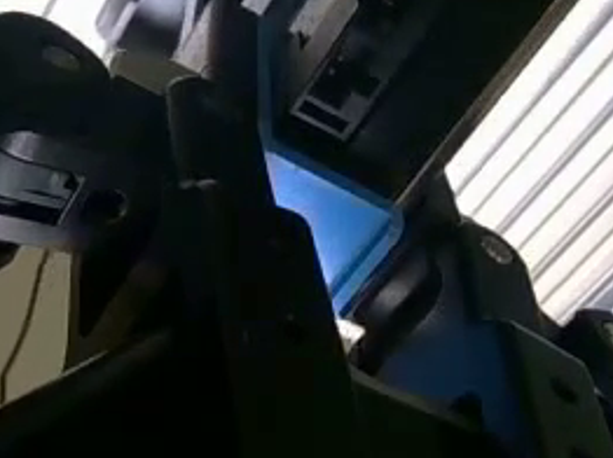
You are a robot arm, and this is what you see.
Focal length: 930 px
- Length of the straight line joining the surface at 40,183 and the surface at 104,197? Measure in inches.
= 0.3
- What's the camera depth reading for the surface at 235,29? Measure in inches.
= 5.5
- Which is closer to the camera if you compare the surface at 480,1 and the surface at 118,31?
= surface at 480,1
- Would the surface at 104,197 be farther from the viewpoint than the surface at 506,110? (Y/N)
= N
